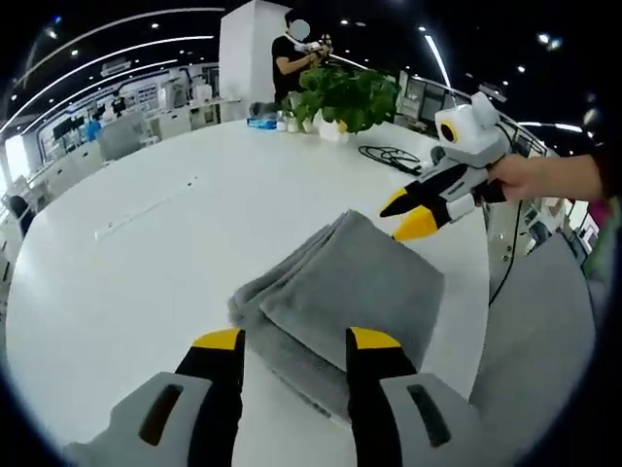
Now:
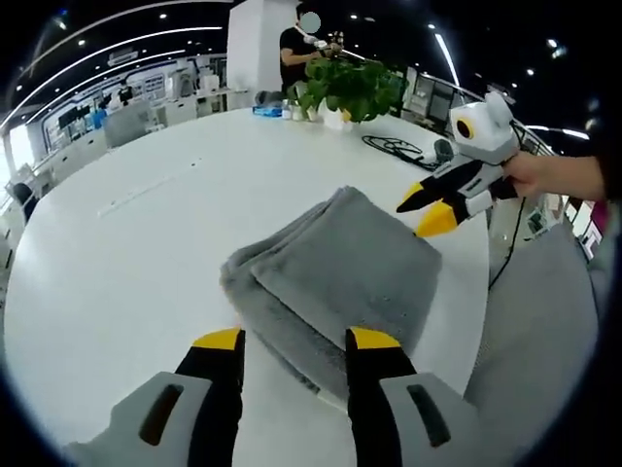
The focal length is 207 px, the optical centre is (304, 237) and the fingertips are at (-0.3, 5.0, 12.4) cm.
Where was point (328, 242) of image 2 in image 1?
[334, 270]
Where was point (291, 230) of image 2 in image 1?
[296, 259]
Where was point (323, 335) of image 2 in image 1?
[332, 363]
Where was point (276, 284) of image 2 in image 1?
[286, 320]
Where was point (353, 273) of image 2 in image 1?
[360, 303]
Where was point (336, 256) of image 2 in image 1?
[343, 286]
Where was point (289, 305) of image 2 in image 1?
[299, 339]
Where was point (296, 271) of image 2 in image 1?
[304, 303]
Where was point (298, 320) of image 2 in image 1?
[308, 353]
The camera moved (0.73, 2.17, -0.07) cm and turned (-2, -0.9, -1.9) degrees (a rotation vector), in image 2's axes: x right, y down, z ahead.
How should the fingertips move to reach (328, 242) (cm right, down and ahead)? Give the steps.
Match in image 1: (334, 270)
Lens distortion: small
Corrected for the turn = (334, 270) rotated by (2, 0.9, 1.9) degrees = (336, 264)
Parallax in y = 264 − 242 = 22 px
Pixels from centre = 264 − 237 = 27 px
Depth = (focal length × move down − pixels from centre × move ahead) ÷ parallax = (207 × 2.17 − 27 × (-0.07)) ÷ 22 = (449.19 − (-1.89)) ÷ 22 = 451.08 ÷ 22 = 20.5 cm
Right of the camera = (x − centre x) × depth ÷ focal length = (328 − 304) × 20.5 ÷ 207 = 2.4 cm
Down from the camera = (y − centre y) × depth ÷ focal length = (242 − 237) × 20.5 ÷ 207 = 0.5 cm
Offset = (right, down, depth) − fingertips = (2.4, 0.5, 20.5) − (-0.3, 5.0, 12.4) = (2.7, -4.5, 8.1) cm
Between the fingers? no
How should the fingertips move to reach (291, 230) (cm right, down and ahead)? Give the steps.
Match in image 1: (296, 259)
Lens distortion: small
Corrected for the turn = (296, 259) rotated by (2, 0.9, 1.9) degrees = (299, 251)
Parallax in y = 251 − 230 = 21 px
Pixels from centre = 251 − 237 = 14 px
Depth = (focal length × move down − pixels from centre × move ahead) ÷ parallax = (207 × 2.17 − 14 × (-0.07)) ÷ 21 = (449.19 − (-0.98)) ÷ 21 = 450.17 ÷ 21 = 21.4 cm
Right of the camera = (x − centre x) × depth ÷ focal length = (291 − 304) × 21.4 ÷ 207 = -1.3 cm
Down from the camera = (y − centre y) × depth ÷ focal length = (230 − 237) × 21.4 ÷ 207 = -0.7 cm
Offset = (right, down, depth) − fingertips = (-1.3, -0.7, 21.4) − (-0.3, 5.0, 12.4) = (-1.0, -5.7, 9.0) cm
Between the fingers? no
